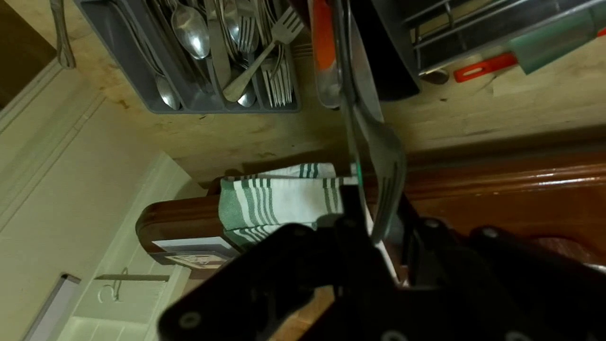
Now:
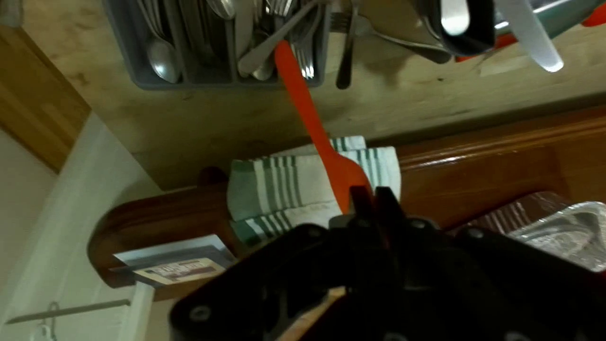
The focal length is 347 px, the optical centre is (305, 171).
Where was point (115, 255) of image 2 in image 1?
[153, 242]
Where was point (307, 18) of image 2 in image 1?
[274, 54]
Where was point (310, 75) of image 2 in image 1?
[289, 101]
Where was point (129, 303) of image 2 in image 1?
[167, 279]
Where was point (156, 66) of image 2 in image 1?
[163, 96]
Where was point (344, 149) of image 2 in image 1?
[314, 176]
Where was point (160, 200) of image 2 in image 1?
[176, 204]
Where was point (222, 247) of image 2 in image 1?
[229, 246]
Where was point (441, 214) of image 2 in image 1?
hidden
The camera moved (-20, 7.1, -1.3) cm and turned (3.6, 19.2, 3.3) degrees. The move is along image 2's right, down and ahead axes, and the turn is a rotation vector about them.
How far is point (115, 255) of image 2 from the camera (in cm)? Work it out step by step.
Same point in image 1: (153, 242)
Lens distortion: small
Without the rotation = (153, 242) rotated by (-3.6, -19.2, -3.3) degrees = (-15, 301)
Disparity in x = -15 - 115 = -130 px
Pixels from centre = -15 - 305 = -320 px
Depth = (focal length × move right - pixels from centre × move ahead) / disparity = (347 × (-20) - (-320) × (-1.3)) / (-130) = (-6940 - 416) / (-130) = -7356 / (-130) = 56.6 cm
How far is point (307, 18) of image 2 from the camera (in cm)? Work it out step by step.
Same point in image 1: (274, 54)
Lens distortion: small
Without the rotation = (274, 54) rotated by (-3.6, -19.2, -3.3) degrees = (143, 74)
Disparity in x = 143 - 307 = -164 px
Pixels from centre = 143 - 305 = -162 px
Depth = (focal length × move right - pixels from centre × move ahead) / disparity = (347 × (-20) - (-162) × (-1.3)) / (-164) = (-6940 - 210.6) / (-164) = -7150.6 / (-164) = 43.6 cm
